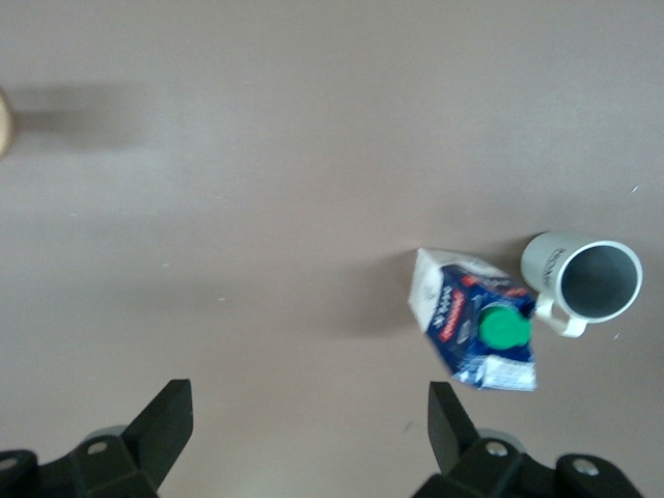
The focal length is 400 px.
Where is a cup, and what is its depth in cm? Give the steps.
Location: (586, 275)
Endpoints: (569, 336), (588, 236)
Span in pixels = sqrt((588 - 569)**2 + (336 - 236)**2) = 102 px
Real span ~ 10.8 cm
Distance from the camera = focal length * real span / span in pixels = 400 * 10.8 / 102 = 42.4 cm
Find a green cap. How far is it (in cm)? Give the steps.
Location: (503, 326)
Endpoints: (478, 327), (530, 327)
Span in pixels = 530 - 478 = 52 px
Real span ~ 3.7 cm
Distance from the camera = focal length * real span / span in pixels = 400 * 3.7 / 52 = 28.5 cm
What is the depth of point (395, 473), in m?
0.559
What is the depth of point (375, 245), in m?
0.498
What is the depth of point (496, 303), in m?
0.310
